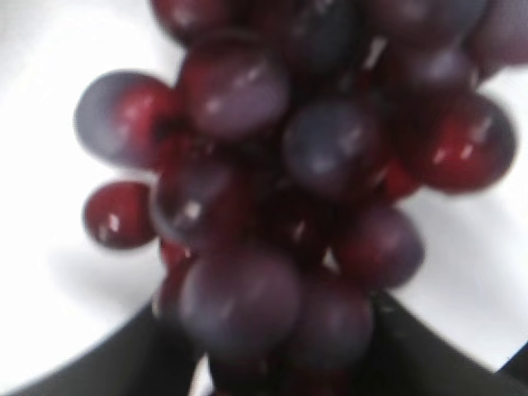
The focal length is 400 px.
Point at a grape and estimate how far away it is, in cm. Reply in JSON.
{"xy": [116, 218], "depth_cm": 10.0}
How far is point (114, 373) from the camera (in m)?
0.067
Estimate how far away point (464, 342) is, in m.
0.147
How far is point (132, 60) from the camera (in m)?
0.113
